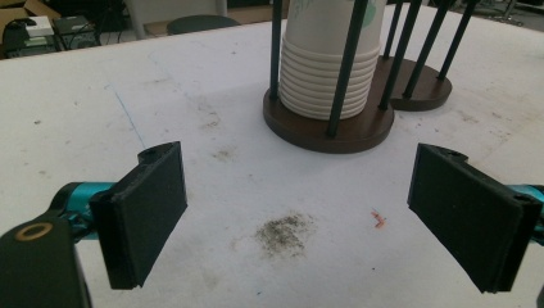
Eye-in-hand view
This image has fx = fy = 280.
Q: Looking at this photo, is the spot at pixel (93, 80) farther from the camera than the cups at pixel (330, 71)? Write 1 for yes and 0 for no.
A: 1
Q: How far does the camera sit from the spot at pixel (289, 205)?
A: Looking through the camera, the spot at pixel (289, 205) is about 16.0 centimetres away.
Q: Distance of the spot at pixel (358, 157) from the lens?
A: The spot at pixel (358, 157) appears at a camera distance of 19.7 centimetres.
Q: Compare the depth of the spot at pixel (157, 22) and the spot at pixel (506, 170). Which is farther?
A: Of the pair the spot at pixel (157, 22) and the spot at pixel (506, 170), the one farther out is the spot at pixel (157, 22).
